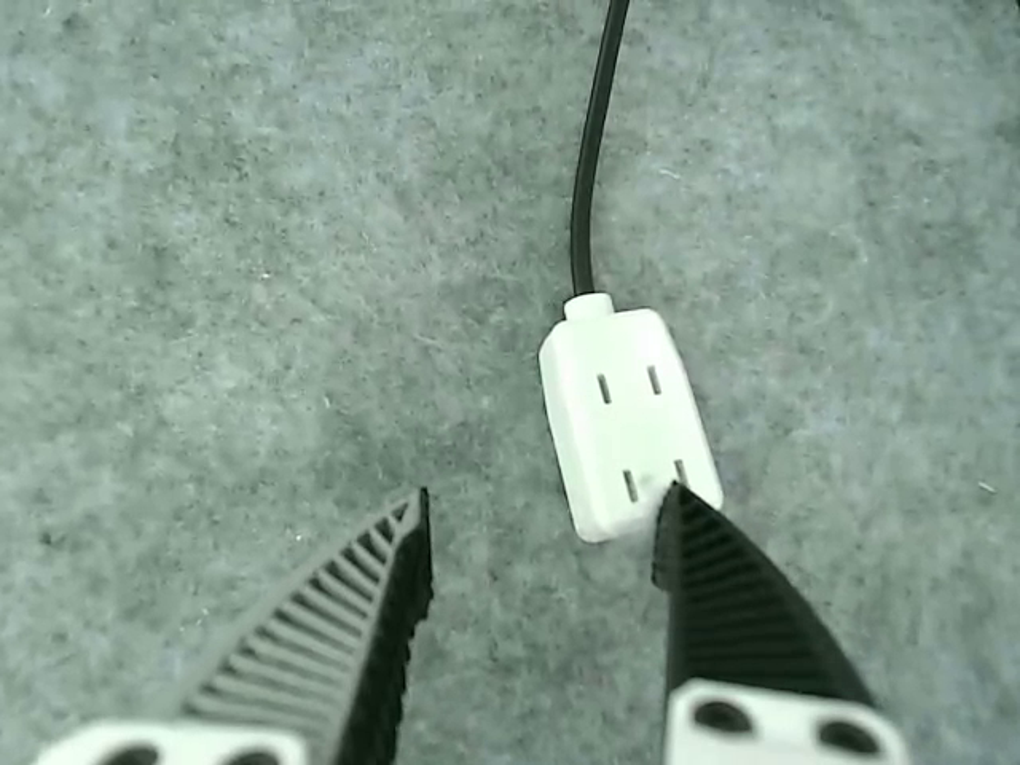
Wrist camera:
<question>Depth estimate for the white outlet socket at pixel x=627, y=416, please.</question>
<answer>About 15.8 centimeters.</answer>
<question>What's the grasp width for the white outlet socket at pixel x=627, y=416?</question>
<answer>I'd say 3.4 centimeters.</answer>
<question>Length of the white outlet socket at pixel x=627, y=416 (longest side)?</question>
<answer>Looks like 5.4 centimeters.</answer>
